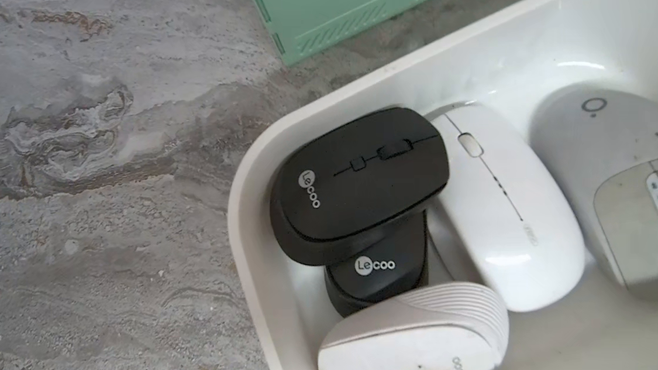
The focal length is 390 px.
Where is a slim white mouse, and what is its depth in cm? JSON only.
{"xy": [509, 212], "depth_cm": 19.7}
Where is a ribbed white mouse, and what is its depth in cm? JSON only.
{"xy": [411, 348], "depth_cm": 18.1}
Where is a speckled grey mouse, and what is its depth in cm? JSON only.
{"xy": [639, 187], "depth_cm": 18.2}
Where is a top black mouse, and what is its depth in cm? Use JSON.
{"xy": [357, 184], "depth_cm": 19.0}
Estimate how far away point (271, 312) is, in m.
0.184
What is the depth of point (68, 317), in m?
0.262
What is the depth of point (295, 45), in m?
0.241
